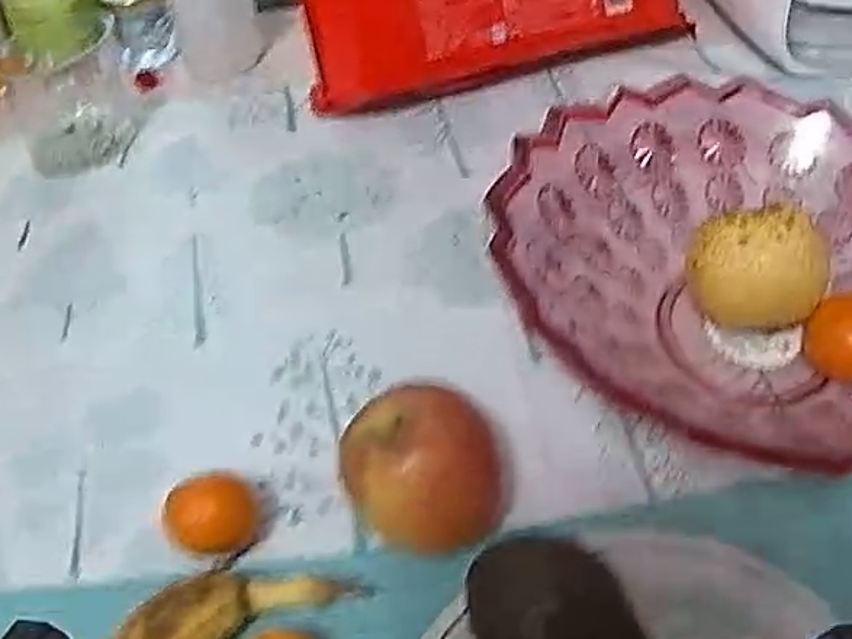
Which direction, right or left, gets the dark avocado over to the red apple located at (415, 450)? left
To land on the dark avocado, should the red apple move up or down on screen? down
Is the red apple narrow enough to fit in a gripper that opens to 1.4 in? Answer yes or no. no
